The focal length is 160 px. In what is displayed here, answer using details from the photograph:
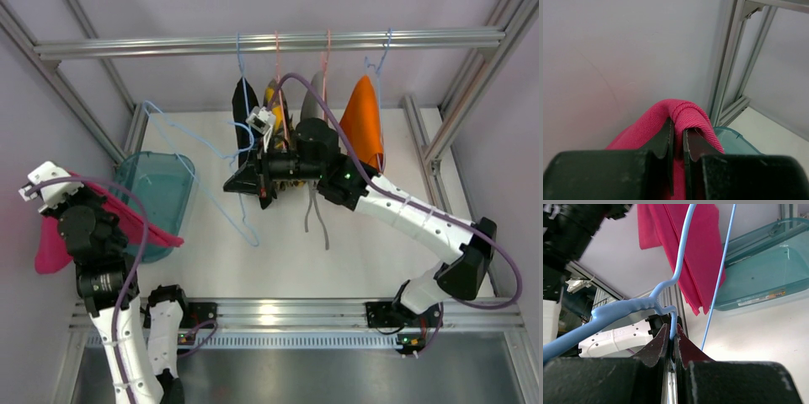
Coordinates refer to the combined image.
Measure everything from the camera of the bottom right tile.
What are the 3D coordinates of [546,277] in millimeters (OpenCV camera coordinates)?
(-201, -43, 251)

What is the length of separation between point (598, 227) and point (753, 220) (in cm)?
51.1

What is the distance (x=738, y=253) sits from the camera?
604 millimetres

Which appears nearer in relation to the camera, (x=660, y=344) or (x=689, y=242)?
(x=660, y=344)

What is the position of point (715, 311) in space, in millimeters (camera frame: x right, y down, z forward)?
(136, 22, 559)

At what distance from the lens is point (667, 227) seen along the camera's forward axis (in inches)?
12.31

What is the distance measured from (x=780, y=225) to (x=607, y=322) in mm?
644

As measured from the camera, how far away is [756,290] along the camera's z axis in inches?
20.43

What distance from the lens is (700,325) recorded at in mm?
564

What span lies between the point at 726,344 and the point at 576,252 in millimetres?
433

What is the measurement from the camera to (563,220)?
23.2cm

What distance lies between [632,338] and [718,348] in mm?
253

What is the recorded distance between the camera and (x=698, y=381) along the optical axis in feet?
0.101

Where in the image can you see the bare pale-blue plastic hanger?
(626,310)

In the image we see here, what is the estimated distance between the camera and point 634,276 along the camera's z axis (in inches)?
28.01

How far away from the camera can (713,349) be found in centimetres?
49.6

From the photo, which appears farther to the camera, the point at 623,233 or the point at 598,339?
the point at 623,233

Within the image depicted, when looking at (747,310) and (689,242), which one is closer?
(689,242)
